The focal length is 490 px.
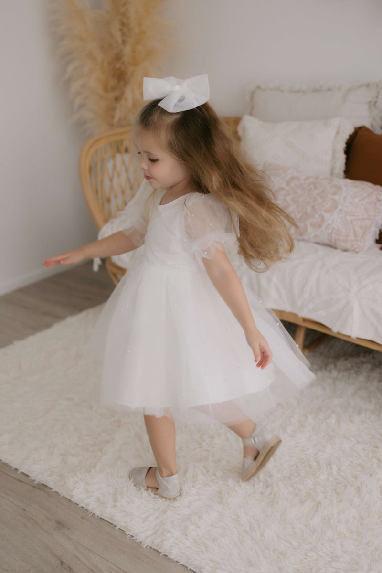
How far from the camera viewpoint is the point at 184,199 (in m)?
1.06

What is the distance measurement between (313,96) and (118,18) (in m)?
0.96

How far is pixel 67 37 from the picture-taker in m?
2.28

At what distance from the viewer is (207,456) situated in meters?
1.30

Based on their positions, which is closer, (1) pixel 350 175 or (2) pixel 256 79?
(1) pixel 350 175

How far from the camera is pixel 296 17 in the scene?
6.70ft

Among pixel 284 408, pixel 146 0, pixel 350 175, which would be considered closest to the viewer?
pixel 284 408

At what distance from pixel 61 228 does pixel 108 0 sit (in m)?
1.13

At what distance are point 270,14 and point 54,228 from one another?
4.85 feet

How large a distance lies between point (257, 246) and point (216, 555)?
26.1 inches

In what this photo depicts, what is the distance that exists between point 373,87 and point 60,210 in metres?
1.65

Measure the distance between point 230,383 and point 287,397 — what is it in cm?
23

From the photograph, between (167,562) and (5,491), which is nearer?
(167,562)

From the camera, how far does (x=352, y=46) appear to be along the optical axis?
76.7 inches

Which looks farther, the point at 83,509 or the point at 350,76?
the point at 350,76

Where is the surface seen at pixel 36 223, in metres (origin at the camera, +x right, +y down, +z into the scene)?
(-0.80, -0.32, 2.54)

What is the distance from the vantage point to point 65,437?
137 centimetres

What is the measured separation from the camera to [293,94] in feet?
6.68

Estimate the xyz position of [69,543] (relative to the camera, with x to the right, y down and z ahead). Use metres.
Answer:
(-0.26, 0.55, 1.06)

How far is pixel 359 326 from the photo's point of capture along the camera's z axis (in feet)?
4.52

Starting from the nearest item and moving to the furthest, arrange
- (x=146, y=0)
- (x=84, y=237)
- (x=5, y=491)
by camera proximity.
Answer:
(x=5, y=491), (x=146, y=0), (x=84, y=237)

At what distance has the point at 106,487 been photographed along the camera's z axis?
1.20 metres

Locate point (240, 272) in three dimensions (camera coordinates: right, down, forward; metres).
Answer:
(0.16, -0.04, 1.59)
